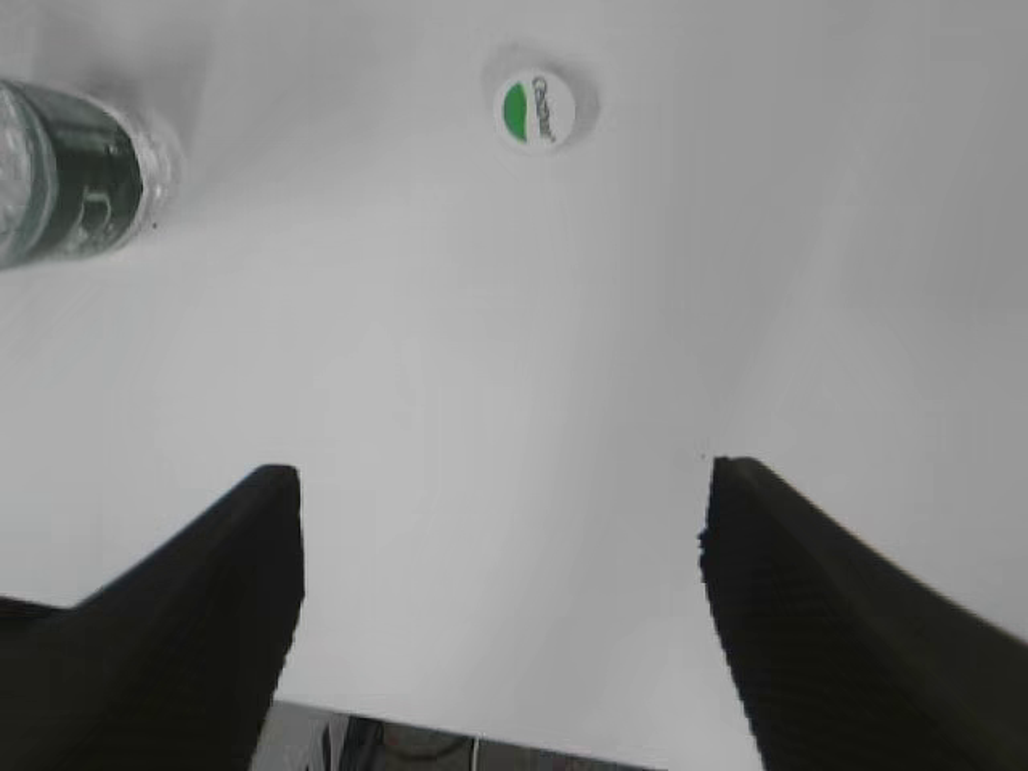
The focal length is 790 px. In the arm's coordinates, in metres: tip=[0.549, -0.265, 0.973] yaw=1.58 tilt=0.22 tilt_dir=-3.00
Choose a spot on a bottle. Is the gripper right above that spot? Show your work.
Bottle: at (90, 169)
Spot straight below the gripper: (516, 322)
Gap right in the picture ≈ -0.125 m
Gap up in the picture ≈ 0.055 m
Picture right, in the arm's axes = (cos(yaw), sin(yaw)) = (cos(1.58), sin(1.58)) = (-0.009, 1.000)
Picture up, in the arm's axes = (-sin(yaw), cos(yaw)) = (-1.000, -0.009)
Move = gap right * picture right + gap up * picture up = -0.125 * (-0.009, 1.000) + 0.055 * (-1.000, -0.009) = (-0.054, -0.125) m
Target = tip + move = (0.549, -0.265) + (-0.054, -0.125) = (0.495, -0.390) m
Distance to move = sqrt((-0.054)^2 + (-0.125)^2) = 0.136 m
Lined up (within 0.02 m)? 0.136 >= 0.02, so no
